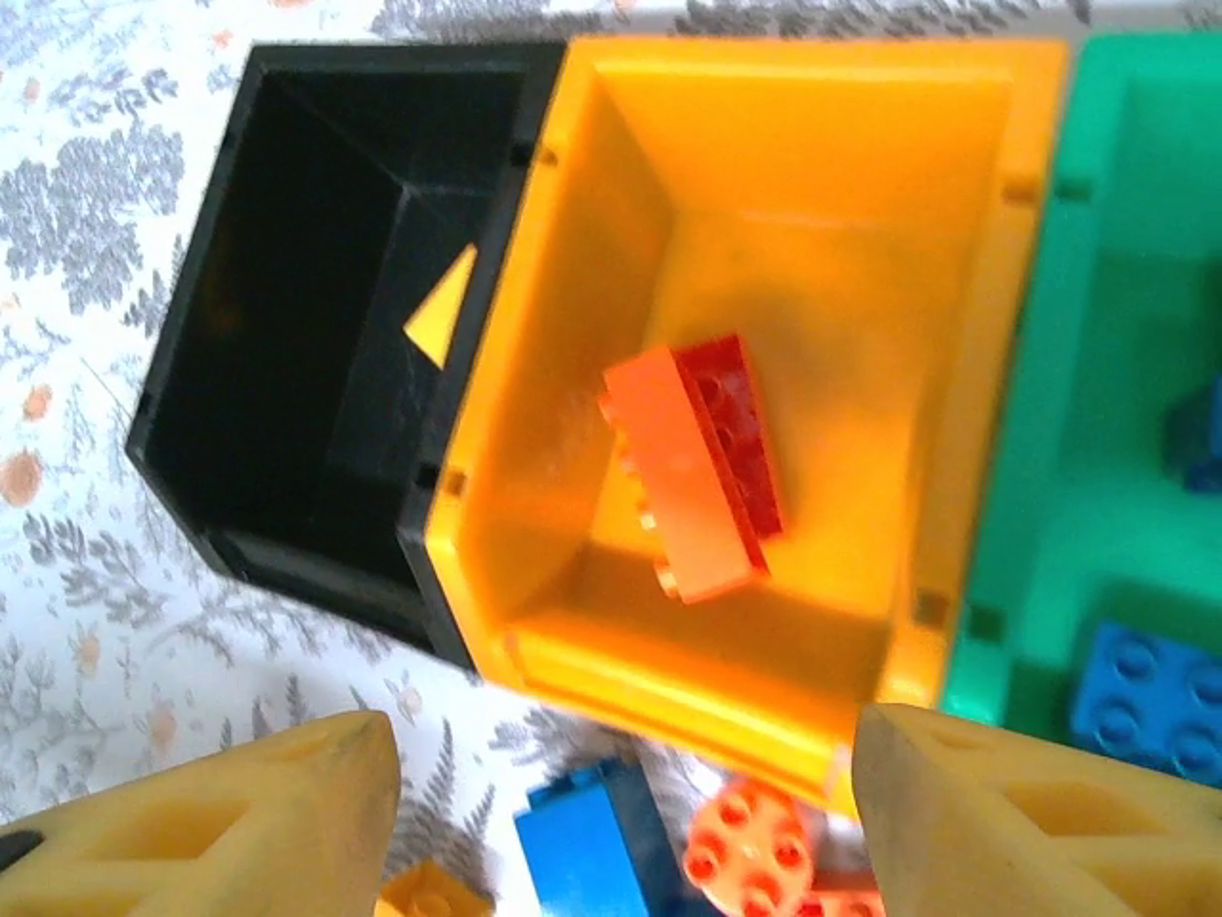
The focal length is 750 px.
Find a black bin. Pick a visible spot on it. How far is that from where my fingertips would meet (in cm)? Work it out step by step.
Where the fingertips would meet: at (626, 742), depth ≈ 9.3 cm
Black bin: at (306, 327), depth ≈ 27.8 cm
Ahead = object depth − fingertip depth = 27.8 − 9.3 = 18.5 cm
Right of the fingertips ≈ -11.7 cm
Down from the fingertips ≈ -8.4 cm
Straight-line distance = √(ahead² + right² + down²) = √(18.5² + (-11.7)² + (-8.4)²) = 23.4 cm
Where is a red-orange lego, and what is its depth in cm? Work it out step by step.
Pixel: (697, 469)
Edges: (638, 356), (720, 592)
Span in pixels = √((720 − 638)² + (592 − 356)²) = 250 px
Actual span ≈ 6.5 cm
Depth = focal length × actual span ÷ span in pixels = 750 × 6.5 ÷ 250 = 19.5 cm
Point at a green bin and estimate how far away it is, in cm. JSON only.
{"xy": [1089, 478], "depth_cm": 20.3}
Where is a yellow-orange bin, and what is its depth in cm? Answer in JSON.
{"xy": [632, 650], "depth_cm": 21.1}
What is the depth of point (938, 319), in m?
0.224
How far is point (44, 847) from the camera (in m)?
0.062
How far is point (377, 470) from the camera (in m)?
0.291
